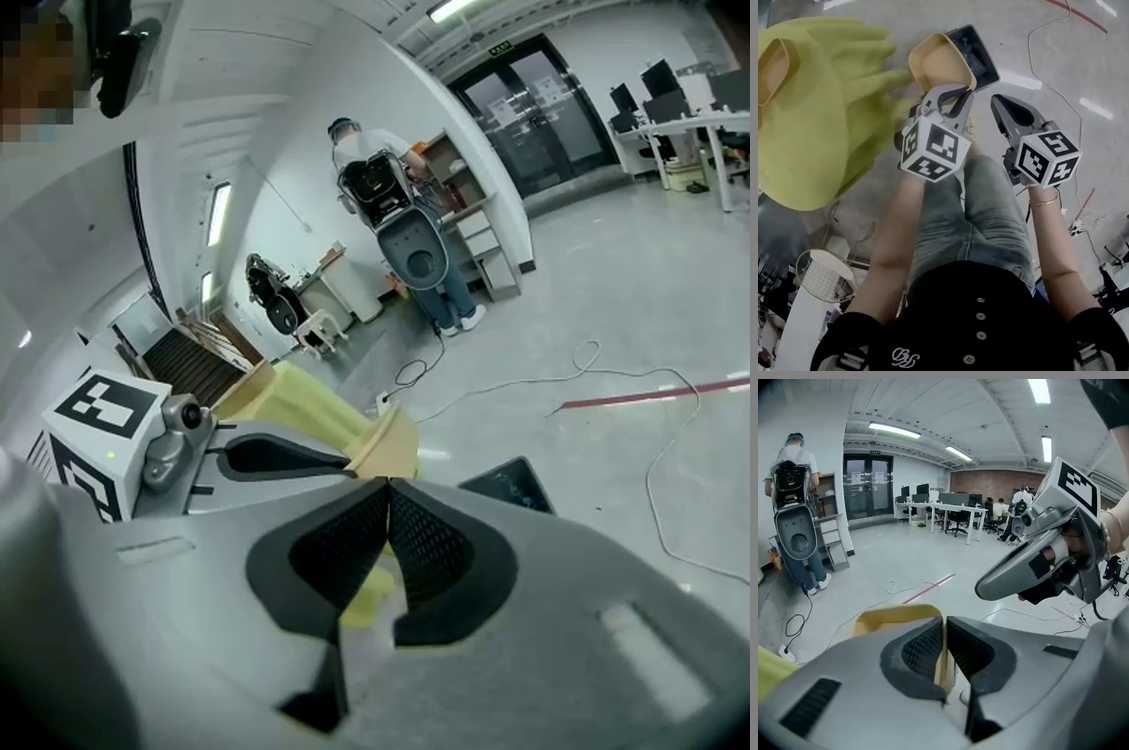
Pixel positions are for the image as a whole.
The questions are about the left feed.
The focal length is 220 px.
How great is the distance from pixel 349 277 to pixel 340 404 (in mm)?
1893

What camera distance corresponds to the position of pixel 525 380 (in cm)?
87.7

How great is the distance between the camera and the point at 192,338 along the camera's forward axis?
407.4 centimetres

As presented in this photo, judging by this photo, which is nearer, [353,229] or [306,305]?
[353,229]

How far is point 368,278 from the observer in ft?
8.08

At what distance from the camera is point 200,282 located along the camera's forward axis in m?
3.73

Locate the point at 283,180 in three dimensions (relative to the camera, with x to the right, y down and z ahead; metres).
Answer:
(-1.098, -2.230, 1.972)

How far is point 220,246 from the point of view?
333.9cm

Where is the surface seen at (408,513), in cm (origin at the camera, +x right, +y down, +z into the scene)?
(1.3, 5.9, 8.5)

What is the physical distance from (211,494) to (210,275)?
4.89m

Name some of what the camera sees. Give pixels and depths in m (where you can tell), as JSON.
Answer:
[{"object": "container", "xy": [389, 439]}, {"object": "trash bin", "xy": [513, 484], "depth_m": 0.453}]

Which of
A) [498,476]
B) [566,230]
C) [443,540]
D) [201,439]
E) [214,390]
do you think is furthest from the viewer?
[214,390]

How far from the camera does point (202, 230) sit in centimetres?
254.3

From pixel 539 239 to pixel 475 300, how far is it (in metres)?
1.31

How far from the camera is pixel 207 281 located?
3499 millimetres

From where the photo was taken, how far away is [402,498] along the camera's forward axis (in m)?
0.09

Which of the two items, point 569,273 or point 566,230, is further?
point 566,230

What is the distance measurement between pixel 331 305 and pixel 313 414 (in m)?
2.47
